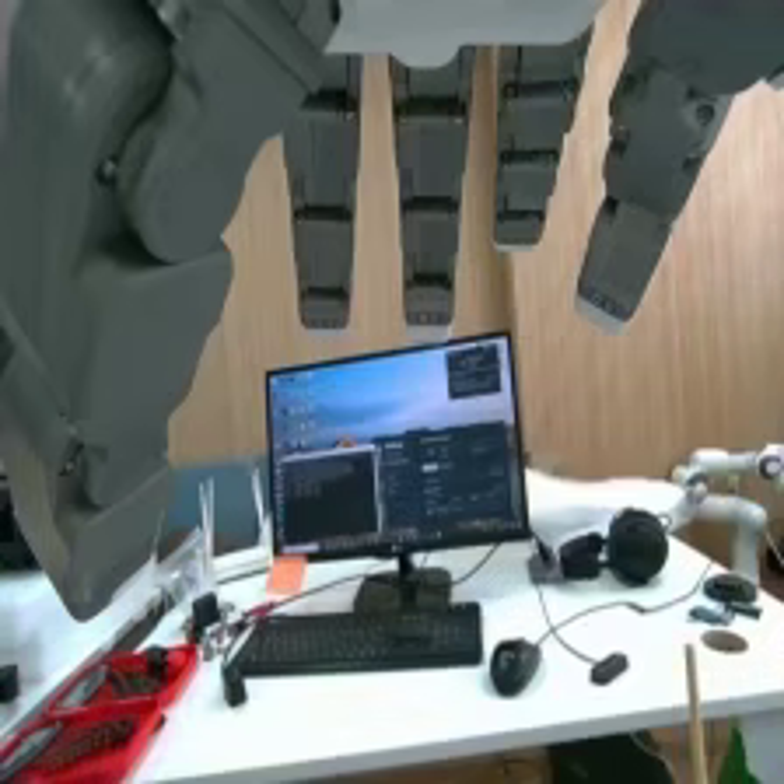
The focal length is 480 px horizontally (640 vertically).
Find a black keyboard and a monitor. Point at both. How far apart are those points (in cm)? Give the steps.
Black keyboard: pixel (453, 635), depth ≈ 82.2 cm
Monitor: pixel (411, 449), depth ≈ 100.6 cm
Difference in the image plane ≈ 23.3 cm
Depth difference = 100.6 - 82.2 = 18.4 cm
Total distance = √(difference in the image plane² + depth difference²) = √(23.3² + 18.4²) = 29.7 cm
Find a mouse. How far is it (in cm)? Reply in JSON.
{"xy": [516, 663], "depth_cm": 69.4}
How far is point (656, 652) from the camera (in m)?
0.725
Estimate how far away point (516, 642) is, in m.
0.726
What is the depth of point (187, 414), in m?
2.695
